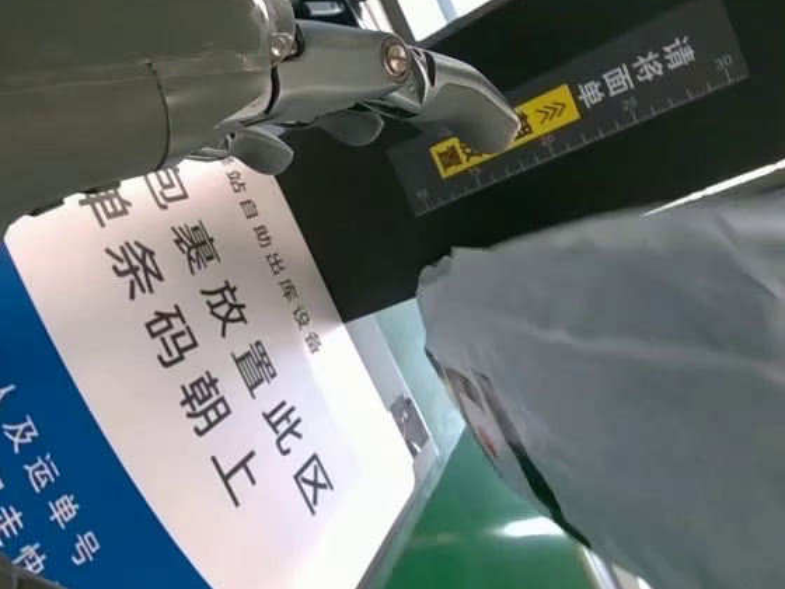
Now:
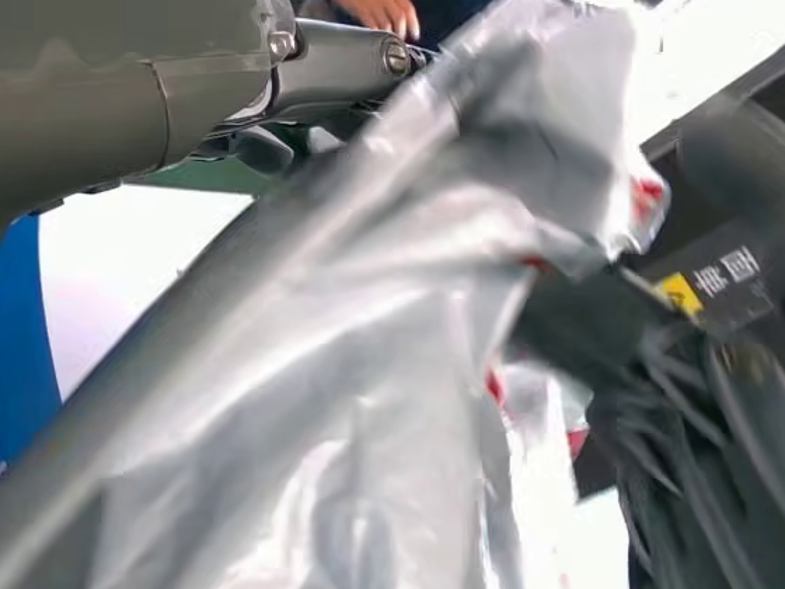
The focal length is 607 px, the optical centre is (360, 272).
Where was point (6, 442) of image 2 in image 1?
out of view
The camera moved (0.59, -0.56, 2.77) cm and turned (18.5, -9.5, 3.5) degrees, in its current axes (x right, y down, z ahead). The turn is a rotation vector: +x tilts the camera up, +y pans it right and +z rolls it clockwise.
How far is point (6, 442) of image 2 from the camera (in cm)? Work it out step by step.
In image 1: out of view, so can't triangulate
Depth by eye ≈ 24.8 cm
